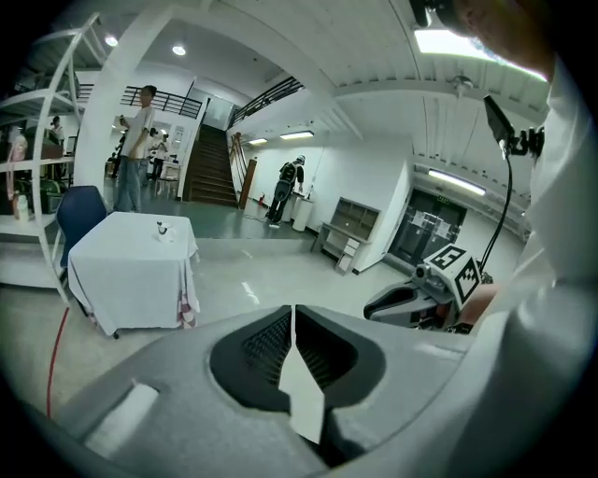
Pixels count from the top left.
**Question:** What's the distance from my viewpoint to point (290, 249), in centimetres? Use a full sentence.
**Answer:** The distance from the camera to point (290, 249) is 254.9cm.

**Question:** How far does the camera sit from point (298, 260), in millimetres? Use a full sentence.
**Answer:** The estimated depth of point (298, 260) from the camera is 2520mm.

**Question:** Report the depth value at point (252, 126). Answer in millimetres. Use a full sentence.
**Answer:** The estimated depth of point (252, 126) from the camera is 3293mm.

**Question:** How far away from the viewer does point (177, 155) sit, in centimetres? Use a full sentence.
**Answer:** The depth of point (177, 155) is 293.9cm.

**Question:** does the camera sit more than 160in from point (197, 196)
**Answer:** nope

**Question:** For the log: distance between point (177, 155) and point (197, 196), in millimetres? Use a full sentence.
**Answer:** The actual distance between point (177, 155) and point (197, 196) is close to 1931mm.

